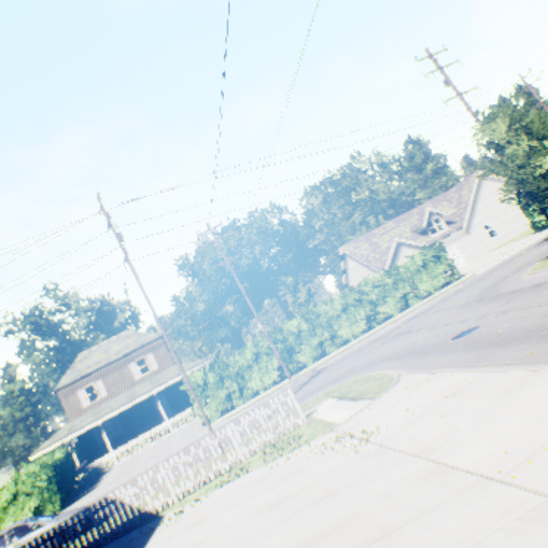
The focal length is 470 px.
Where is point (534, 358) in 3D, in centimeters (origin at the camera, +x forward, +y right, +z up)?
(1137, 576, -184)

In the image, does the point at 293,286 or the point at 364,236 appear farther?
the point at 293,286

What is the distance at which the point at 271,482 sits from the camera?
38.6 feet

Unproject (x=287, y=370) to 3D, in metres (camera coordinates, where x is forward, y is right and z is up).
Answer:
(31.93, 0.76, -6.24)

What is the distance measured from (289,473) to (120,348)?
3552cm

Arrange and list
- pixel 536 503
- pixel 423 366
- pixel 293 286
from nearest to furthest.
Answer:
1. pixel 536 503
2. pixel 423 366
3. pixel 293 286

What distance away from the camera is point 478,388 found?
11.2 meters

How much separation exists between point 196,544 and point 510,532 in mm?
6196

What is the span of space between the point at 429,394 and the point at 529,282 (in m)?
11.1

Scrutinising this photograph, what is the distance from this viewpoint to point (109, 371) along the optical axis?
42716mm

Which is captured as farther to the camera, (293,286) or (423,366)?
(293,286)

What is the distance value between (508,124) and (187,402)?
34416mm

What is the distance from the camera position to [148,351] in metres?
43.8

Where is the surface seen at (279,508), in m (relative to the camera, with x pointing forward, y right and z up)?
(9.75, 0.04, -4.59)

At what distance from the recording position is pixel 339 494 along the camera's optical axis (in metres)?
9.20

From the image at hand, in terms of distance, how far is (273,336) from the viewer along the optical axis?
3459cm

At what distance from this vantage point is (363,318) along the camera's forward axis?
36.7 metres

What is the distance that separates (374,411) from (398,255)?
3605cm

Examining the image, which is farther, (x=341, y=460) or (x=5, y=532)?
(x=5, y=532)

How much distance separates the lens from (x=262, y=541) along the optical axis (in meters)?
8.50

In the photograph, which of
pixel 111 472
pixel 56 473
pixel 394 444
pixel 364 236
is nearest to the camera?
pixel 394 444

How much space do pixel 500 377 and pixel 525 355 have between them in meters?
1.17

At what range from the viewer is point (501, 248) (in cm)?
4589
